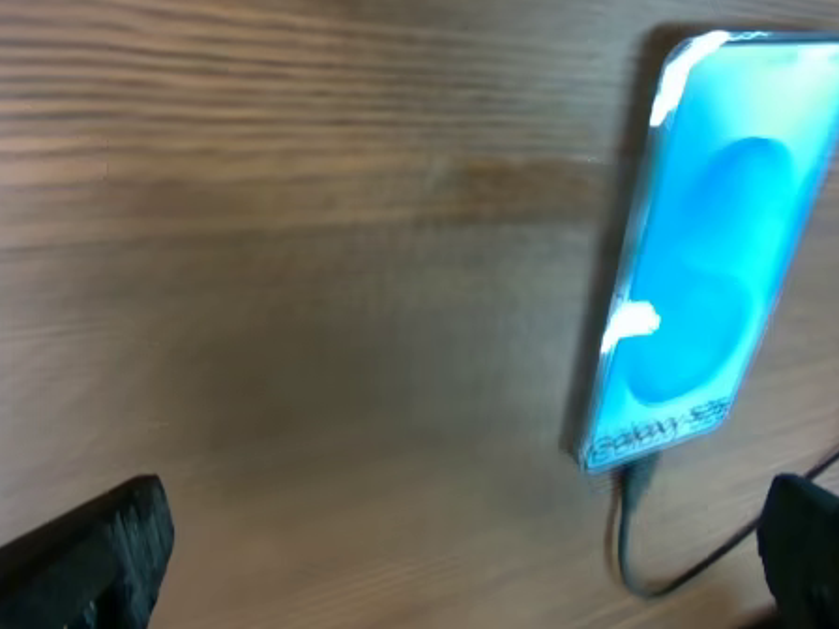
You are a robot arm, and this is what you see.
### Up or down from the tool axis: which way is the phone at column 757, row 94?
up

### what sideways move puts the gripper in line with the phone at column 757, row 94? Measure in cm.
right 7.3cm

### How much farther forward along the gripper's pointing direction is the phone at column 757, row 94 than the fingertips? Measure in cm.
8.9cm

